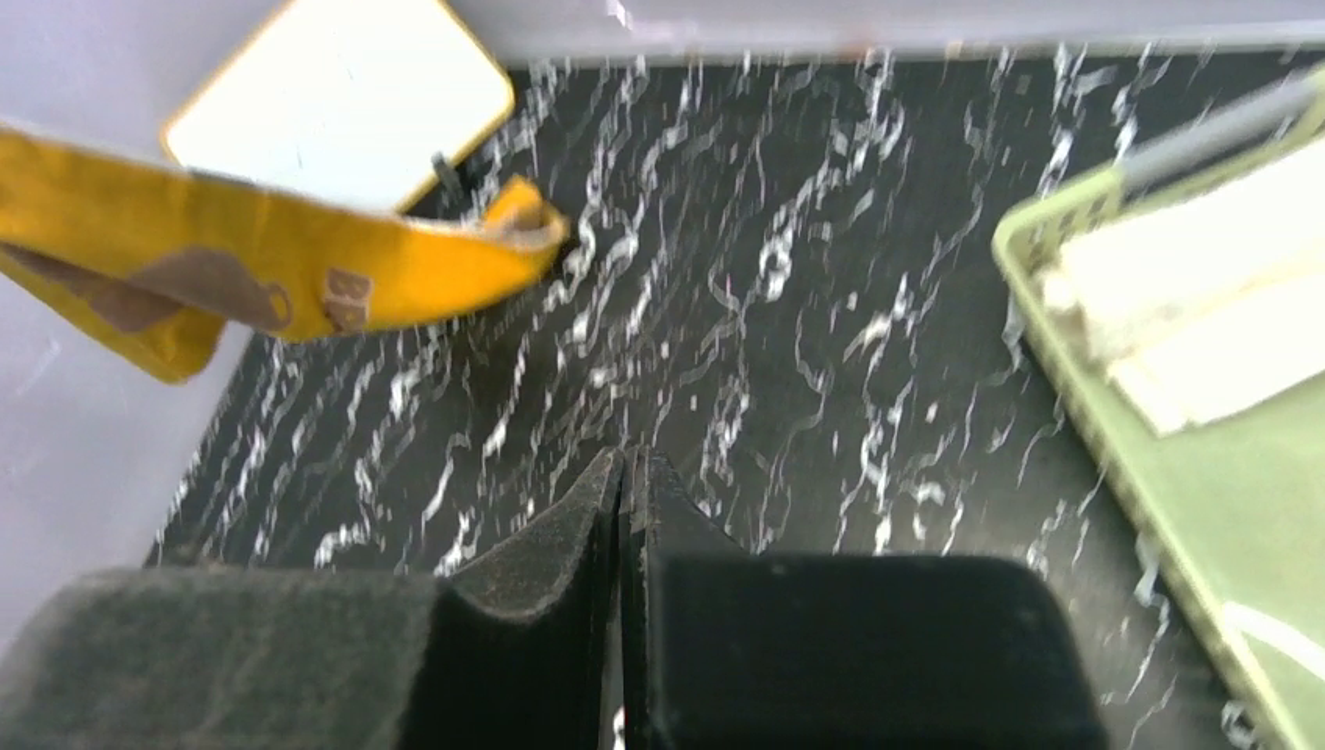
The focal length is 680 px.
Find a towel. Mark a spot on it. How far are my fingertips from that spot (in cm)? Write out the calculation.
Where the fingertips would meet: at (625, 460), depth ≈ 14.9 cm
Towel: at (1185, 289), depth ≈ 31.3 cm
Ahead = object depth - fingertip depth = 31.3 - 14.9 = 16.4 cm
Right of the fingertips ≈ 25.2 cm
Down from the fingertips ≈ -6.0 cm
Straight-line distance = √(ahead² + right² + down²) = √(16.4² + 25.2² + (-6.0)²) = 30.7 cm
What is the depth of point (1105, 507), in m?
0.350
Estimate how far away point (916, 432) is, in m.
0.402
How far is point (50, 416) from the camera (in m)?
0.627
